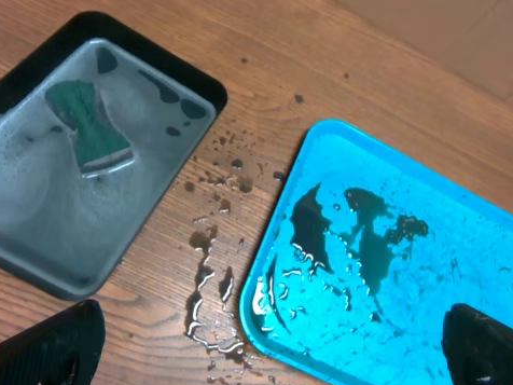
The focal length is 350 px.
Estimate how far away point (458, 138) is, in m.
0.55
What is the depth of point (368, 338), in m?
0.39
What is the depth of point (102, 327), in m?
0.10
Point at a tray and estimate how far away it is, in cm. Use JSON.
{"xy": [46, 189], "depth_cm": 33.3}
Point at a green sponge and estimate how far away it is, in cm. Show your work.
Position in the image: (104, 152)
Edge pixels: (68, 81), (110, 168)
Size in pixels = sqrt((110 - 68)**2 + (168 - 81)**2) = 97 px
Real size ~ 9.7 cm
Depth = focal length * real size / size in pixels = 350 * 9.7 / 97 = 35.0 cm
